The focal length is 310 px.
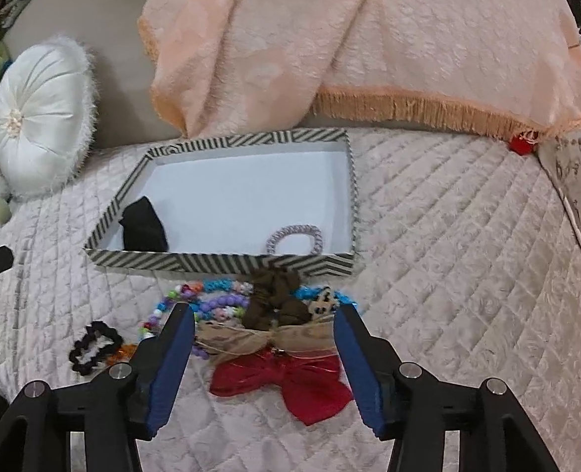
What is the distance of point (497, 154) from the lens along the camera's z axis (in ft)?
1.34

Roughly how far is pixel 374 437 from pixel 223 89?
1.767 ft

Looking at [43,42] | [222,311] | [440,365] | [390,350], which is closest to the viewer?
[390,350]

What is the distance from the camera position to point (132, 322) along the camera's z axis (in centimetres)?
28.6

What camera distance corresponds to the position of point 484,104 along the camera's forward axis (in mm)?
400

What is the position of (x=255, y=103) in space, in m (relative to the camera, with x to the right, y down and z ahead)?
(-0.054, -0.219, 0.474)

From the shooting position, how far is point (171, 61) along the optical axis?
1.413 ft

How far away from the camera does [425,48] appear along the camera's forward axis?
14.26 inches

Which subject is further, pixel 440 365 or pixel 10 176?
pixel 10 176

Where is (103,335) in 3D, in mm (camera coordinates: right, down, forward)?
(-197, 109, 273)

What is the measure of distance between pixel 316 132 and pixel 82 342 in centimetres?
40.5

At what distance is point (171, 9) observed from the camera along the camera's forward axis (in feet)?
1.35

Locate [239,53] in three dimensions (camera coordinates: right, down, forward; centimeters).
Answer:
(-7.8, -30.1, 43.6)

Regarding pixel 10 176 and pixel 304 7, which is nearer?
pixel 304 7

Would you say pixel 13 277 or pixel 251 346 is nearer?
pixel 251 346

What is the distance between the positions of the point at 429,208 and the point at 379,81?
0.687 ft

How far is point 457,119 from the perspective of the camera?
430mm

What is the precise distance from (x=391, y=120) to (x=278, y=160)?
0.20 meters

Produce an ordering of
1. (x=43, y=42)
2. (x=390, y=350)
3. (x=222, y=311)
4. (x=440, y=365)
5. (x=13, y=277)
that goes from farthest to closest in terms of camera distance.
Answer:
(x=43, y=42)
(x=13, y=277)
(x=222, y=311)
(x=440, y=365)
(x=390, y=350)

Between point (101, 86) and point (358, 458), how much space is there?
778 mm

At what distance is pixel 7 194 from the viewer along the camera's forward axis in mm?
534

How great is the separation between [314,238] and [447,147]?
0.28 metres

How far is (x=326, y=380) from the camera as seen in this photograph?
0.668 ft
